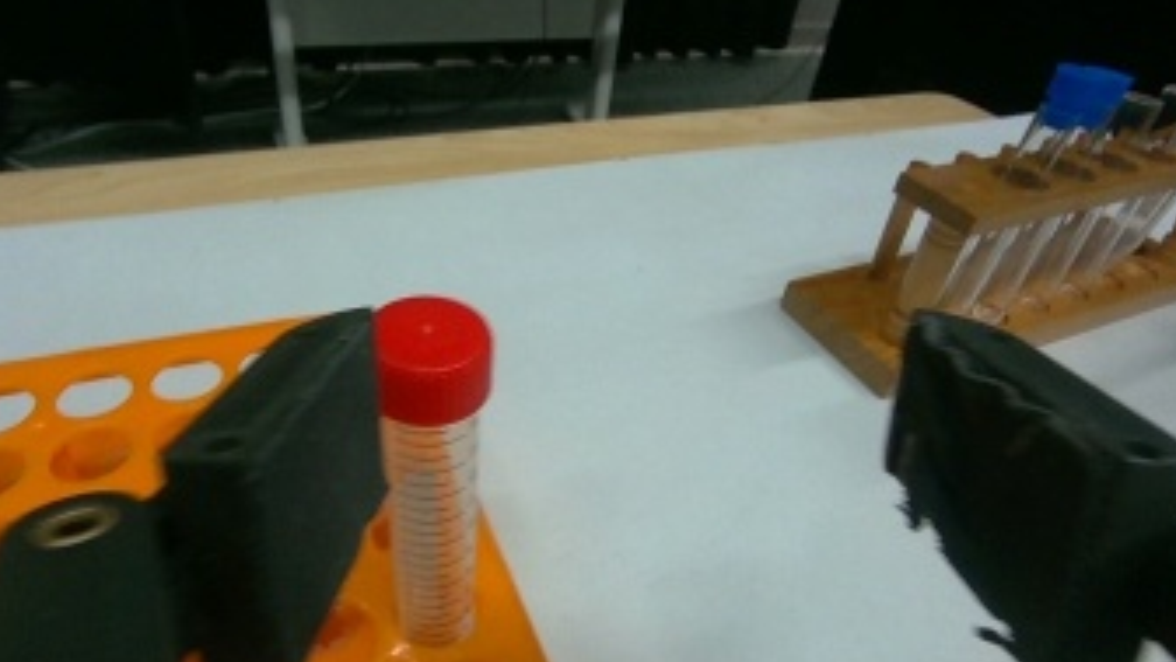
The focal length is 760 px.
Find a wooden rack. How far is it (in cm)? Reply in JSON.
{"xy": [852, 306], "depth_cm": 33.3}
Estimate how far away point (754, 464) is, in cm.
27.3
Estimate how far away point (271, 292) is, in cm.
31.9
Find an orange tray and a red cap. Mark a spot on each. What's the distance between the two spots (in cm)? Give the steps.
Orange tray: at (40, 429), depth ≈ 18.9 cm
Red cap: at (428, 327), depth ≈ 12.2 cm
Difference across the image ≈ 11.3 cm
Depth difference = 18.9 - 12.2 = 6.7 cm
Total distance = √(difference across the image² + depth difference²) = √(11.3² + 6.7²) = 13.1 cm
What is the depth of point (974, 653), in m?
0.22
